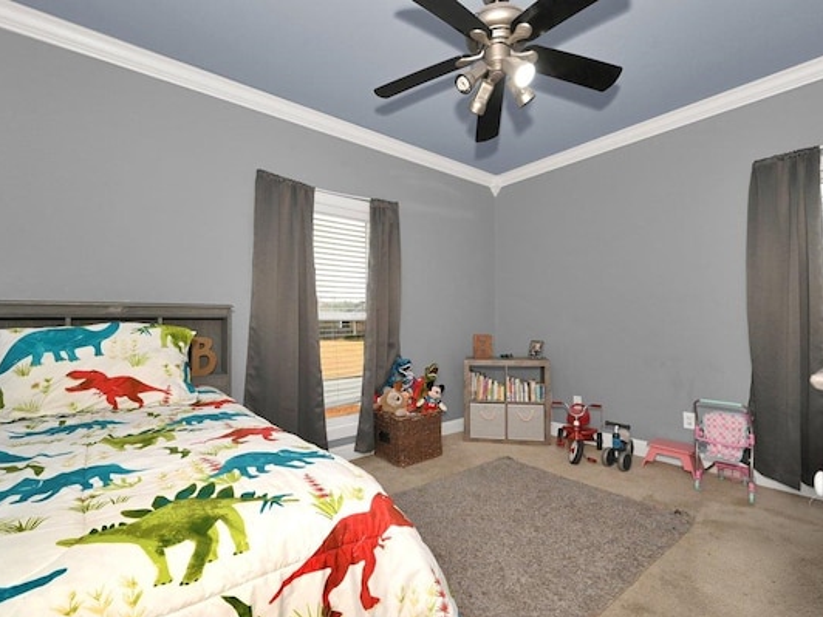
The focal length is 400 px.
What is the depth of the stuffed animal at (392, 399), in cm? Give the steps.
Endpoints: (376, 399), (410, 399)
Physical size ≈ 27.6 cm
Size in pixels = 410 − 376 = 34 px
Distance from the camera = focal length × physical size ÷ size in pixels = 400 × 27.6 ÷ 34 = 324.7 cm
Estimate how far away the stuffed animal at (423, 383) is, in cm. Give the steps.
Endpoints: (437, 363), (411, 405)
Physical size ≈ 41.7 cm
Size in pixels = √((437 − 411)² + (405 − 363)²) = 49 px
Distance from the camera = focal length × physical size ÷ size in pixels = 400 × 41.7 ÷ 49 = 340.4 cm
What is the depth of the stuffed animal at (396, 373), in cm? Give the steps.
Endpoints: (404, 357), (404, 390)
Physical size ≈ 28.0 cm
Size in pixels = 390 − 357 = 33 px
Distance from the camera = focal length × physical size ÷ size in pixels = 400 × 28.0 ÷ 33 = 339.4 cm
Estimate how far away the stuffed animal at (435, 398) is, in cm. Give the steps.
Endpoints: (433, 384), (433, 412)
Physical size ≈ 23.7 cm
Size in pixels = 412 − 384 = 28 px
Distance from the camera = focal length × physical size ÷ size in pixels = 400 × 23.7 ÷ 28 = 338.6 cm
